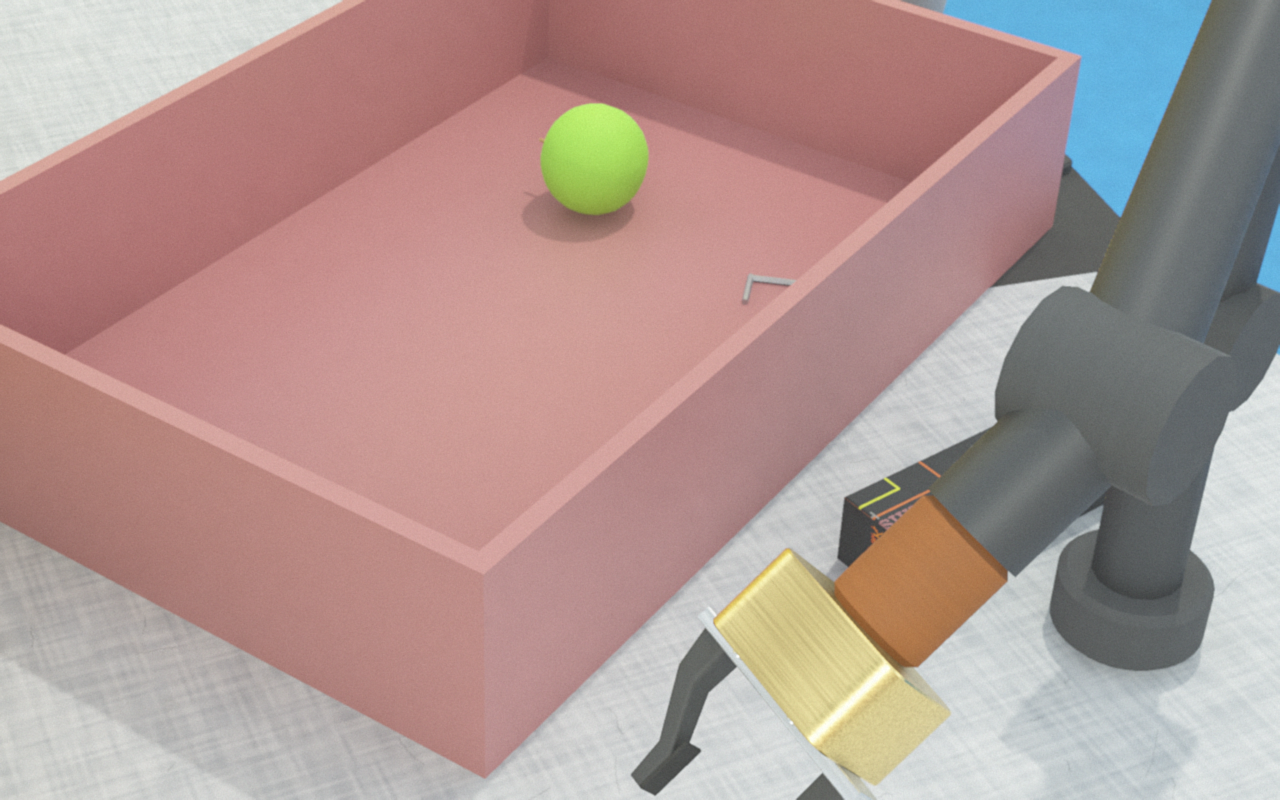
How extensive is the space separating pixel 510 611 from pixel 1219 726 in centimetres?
34.4

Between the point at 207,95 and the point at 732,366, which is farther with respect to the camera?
the point at 207,95

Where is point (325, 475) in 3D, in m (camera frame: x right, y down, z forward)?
(-0.166, 0.040, 1.140)

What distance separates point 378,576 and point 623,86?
0.648 metres

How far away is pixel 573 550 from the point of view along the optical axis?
0.963 meters

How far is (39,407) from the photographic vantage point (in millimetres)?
1031

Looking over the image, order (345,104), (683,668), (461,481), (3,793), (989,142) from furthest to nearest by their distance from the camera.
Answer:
(345,104) > (989,142) > (461,481) > (3,793) > (683,668)

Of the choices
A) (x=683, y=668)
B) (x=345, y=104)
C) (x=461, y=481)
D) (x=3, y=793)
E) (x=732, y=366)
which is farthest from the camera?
(x=345, y=104)

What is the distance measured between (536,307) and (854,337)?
0.213m

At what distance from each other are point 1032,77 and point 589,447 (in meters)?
0.383

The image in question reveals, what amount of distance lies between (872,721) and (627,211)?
26.67 inches

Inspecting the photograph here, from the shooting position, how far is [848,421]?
1197 mm

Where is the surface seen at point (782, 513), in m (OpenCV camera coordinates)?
(0.075, 0.059, 1.133)

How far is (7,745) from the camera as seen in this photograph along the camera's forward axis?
0.976 metres

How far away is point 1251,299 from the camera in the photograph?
0.934 meters

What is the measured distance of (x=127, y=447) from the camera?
1.005 meters

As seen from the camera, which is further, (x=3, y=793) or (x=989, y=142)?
(x=989, y=142)

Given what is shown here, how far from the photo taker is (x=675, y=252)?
1333mm

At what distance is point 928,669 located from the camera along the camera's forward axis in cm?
103.9

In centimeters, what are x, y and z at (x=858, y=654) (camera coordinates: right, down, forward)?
(7.4, 8.7, 73.7)

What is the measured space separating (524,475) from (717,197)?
1.042 ft

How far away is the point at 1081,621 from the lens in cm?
103.8

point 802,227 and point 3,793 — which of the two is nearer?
point 3,793
